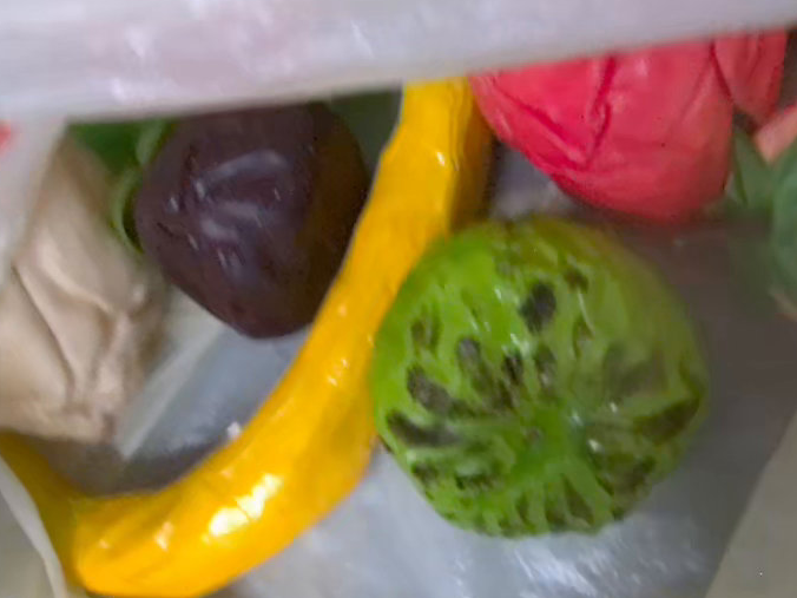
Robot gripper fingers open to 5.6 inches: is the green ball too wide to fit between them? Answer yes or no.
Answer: No
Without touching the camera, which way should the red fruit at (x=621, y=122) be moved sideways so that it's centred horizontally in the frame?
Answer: left
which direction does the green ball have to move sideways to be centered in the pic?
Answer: left
